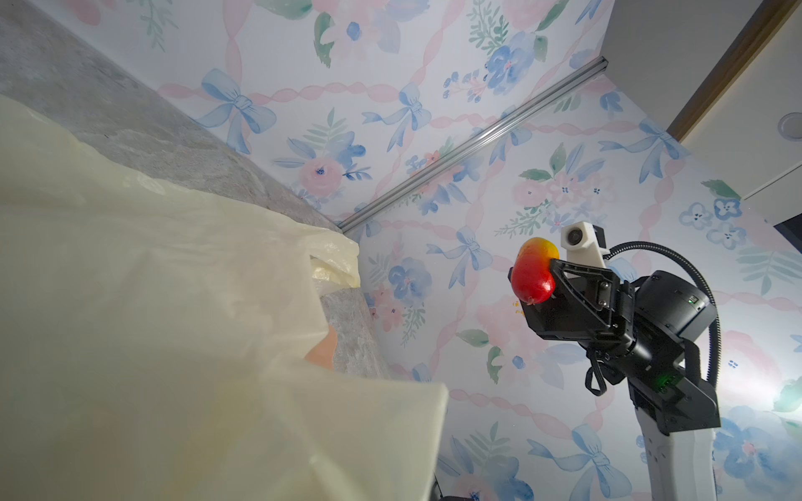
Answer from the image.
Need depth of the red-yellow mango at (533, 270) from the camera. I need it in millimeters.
296
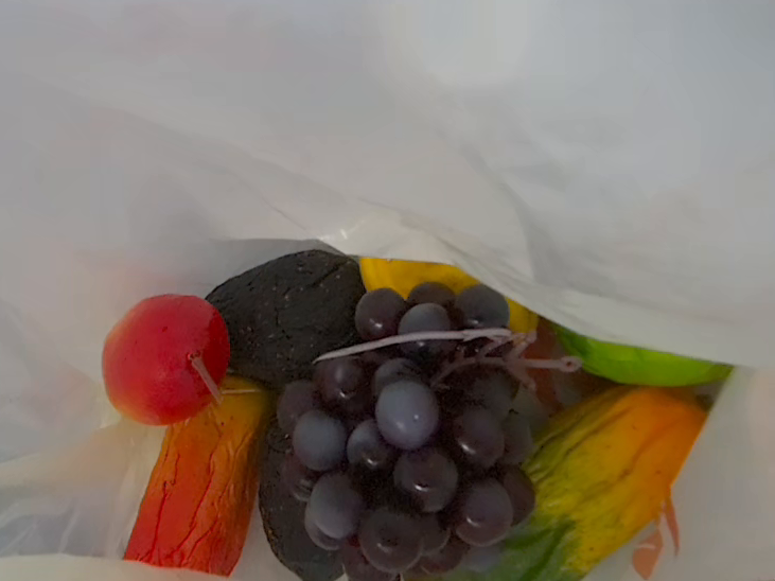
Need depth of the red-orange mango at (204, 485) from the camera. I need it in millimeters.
297
